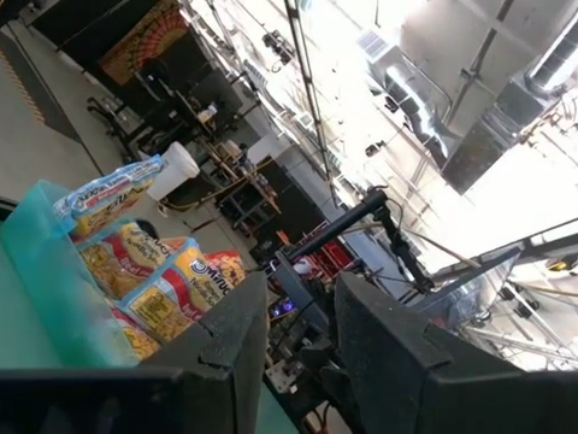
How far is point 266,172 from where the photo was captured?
16.905 feet

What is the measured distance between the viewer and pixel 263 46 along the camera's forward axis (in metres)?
4.723

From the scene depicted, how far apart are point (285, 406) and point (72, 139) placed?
3.387 meters

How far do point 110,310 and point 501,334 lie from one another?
4768mm

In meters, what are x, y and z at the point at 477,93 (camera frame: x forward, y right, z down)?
(3.074, 1.443, -0.948)

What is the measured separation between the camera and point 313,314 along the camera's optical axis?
3.821 ft

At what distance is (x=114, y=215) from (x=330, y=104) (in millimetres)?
4573

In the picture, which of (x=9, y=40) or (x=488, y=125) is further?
(x=9, y=40)

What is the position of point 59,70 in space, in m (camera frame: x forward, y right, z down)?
(4.330, -2.643, -1.686)

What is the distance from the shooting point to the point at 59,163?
9.121ft

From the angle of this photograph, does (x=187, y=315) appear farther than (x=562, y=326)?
No

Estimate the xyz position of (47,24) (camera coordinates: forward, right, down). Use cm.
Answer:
(440.9, -284.0, -226.0)

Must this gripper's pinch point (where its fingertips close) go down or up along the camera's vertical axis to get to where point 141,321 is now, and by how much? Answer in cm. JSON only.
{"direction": "down", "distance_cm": 9.3}

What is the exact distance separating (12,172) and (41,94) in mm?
1628

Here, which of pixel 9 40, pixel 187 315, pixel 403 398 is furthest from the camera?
pixel 9 40

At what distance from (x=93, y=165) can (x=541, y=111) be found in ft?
11.007

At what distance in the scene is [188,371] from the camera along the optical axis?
3.8cm

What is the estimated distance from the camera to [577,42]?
6.437ft

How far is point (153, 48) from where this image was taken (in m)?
4.908

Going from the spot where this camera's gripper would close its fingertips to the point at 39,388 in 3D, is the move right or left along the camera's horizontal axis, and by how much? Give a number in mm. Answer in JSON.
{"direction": "left", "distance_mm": 27}

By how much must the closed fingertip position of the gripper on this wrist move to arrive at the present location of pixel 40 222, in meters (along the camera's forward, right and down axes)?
(0.255, -0.246, -0.015)

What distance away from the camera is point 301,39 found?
14.319ft

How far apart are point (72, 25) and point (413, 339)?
221.54 inches

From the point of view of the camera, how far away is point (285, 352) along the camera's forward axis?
889 mm

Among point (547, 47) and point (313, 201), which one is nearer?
point (547, 47)

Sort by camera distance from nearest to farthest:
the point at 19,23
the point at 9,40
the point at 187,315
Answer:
the point at 187,315
the point at 9,40
the point at 19,23

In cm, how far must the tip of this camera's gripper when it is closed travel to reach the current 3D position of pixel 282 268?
115.5
